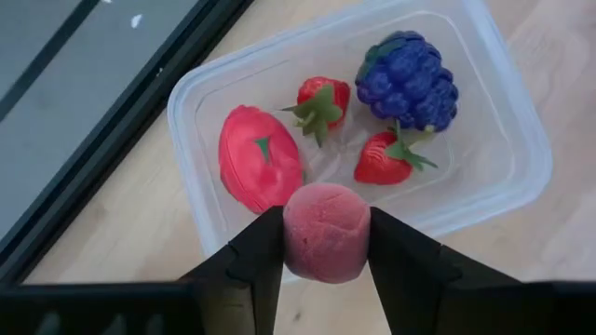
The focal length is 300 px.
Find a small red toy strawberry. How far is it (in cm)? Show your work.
Pixel: (319, 110)
Endpoints: (302, 129), (338, 80)
Size in pixels = sqrt((338 - 302)^2 + (129 - 80)^2) = 61 px
Physical size ≈ 3.6 cm
Depth = focal length * physical size / size in pixels = 300 * 3.6 / 61 = 17.7 cm
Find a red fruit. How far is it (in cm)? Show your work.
Pixel: (259, 156)
Endpoints: (227, 188), (286, 129)
Size in pixels = sqrt((286 - 227)^2 + (188 - 129)^2) = 83 px
Physical size ≈ 4.6 cm
Depth = focal length * physical size / size in pixels = 300 * 4.6 / 83 = 16.6 cm
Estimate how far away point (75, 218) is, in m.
0.220
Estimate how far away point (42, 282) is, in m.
0.225
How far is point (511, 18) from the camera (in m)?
0.196
